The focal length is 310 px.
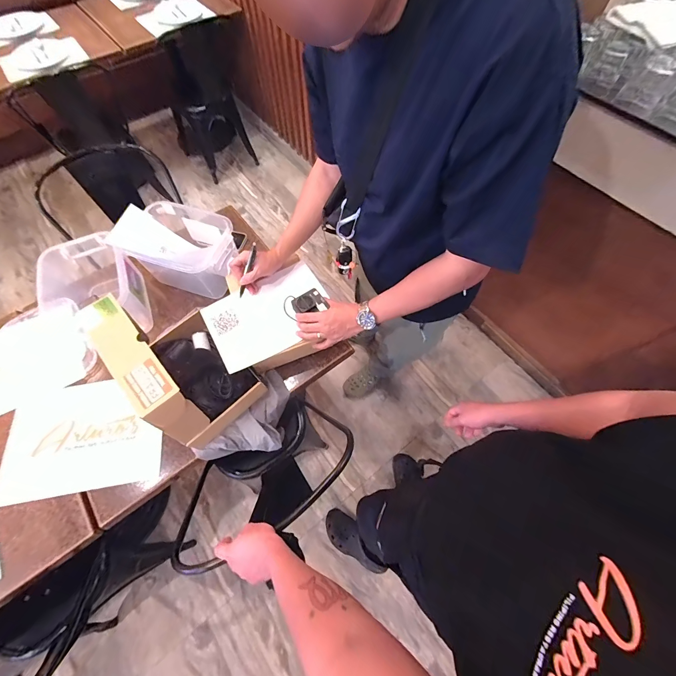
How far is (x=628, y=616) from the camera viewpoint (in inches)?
6.41

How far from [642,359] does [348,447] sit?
3.517 feet

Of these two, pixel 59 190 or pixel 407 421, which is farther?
pixel 59 190

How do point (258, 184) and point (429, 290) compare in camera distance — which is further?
point (258, 184)

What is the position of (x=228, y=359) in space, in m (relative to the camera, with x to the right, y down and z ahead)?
(-0.246, 0.048, 0.701)

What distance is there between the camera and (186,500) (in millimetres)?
1276

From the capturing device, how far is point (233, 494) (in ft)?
4.155

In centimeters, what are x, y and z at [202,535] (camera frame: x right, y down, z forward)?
(-52.2, 76.1, 119.7)

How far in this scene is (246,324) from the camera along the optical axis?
0.750 m

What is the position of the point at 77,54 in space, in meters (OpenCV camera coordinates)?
(-1.156, -1.261, 1.381)

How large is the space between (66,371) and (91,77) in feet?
4.811

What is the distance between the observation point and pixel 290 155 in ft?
6.755

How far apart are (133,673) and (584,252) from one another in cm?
201.9

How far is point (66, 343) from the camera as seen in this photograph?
2.700 feet

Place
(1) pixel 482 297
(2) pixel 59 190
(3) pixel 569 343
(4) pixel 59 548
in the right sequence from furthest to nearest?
(2) pixel 59 190, (1) pixel 482 297, (3) pixel 569 343, (4) pixel 59 548

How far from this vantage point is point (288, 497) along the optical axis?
903 mm

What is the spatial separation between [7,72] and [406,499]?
2228 mm

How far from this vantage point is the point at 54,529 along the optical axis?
2.108 feet

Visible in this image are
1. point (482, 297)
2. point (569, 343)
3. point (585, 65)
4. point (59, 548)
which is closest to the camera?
point (59, 548)

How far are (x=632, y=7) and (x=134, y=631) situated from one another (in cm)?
219.7

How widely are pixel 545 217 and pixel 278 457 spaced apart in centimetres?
114.2

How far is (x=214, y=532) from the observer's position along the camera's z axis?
46.85 inches

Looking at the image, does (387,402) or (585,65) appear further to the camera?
(387,402)
